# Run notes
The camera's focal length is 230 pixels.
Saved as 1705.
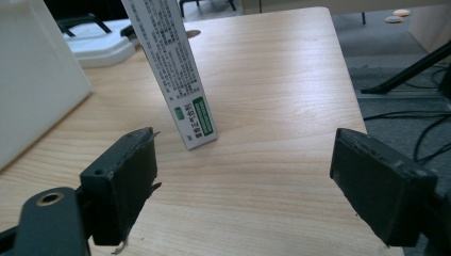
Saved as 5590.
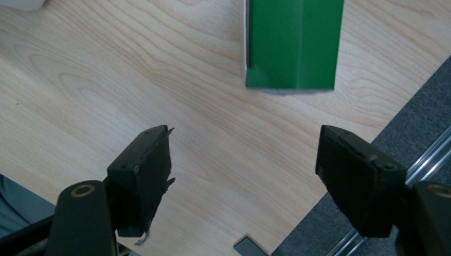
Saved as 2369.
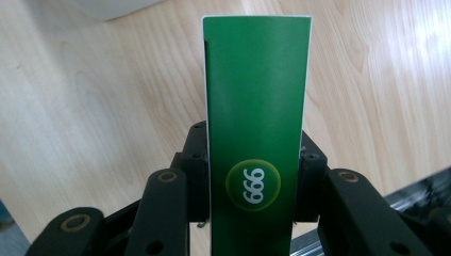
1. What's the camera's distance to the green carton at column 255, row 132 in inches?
2.8 inches
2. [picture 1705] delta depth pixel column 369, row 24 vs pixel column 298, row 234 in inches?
67.5 inches
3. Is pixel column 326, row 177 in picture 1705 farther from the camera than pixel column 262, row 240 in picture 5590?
No
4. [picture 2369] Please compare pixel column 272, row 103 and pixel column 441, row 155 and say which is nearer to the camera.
Pixel column 272, row 103
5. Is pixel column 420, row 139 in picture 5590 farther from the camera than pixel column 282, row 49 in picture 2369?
Yes
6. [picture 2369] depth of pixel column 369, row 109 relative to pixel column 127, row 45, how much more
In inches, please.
1.9 inches
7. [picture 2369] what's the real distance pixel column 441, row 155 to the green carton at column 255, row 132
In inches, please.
14.3 inches
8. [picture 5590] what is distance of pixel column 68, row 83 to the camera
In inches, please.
8.4 inches
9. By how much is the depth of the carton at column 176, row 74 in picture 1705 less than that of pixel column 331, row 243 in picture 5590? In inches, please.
37.7 inches
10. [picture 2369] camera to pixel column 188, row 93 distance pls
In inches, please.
9.6 inches
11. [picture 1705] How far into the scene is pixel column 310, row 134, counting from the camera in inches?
7.1 inches
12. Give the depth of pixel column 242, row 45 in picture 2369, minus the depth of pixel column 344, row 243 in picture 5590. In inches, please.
-40.8 inches
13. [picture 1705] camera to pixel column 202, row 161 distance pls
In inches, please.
7.0 inches
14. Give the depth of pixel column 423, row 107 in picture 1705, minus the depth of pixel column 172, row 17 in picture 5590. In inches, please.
33.7 inches
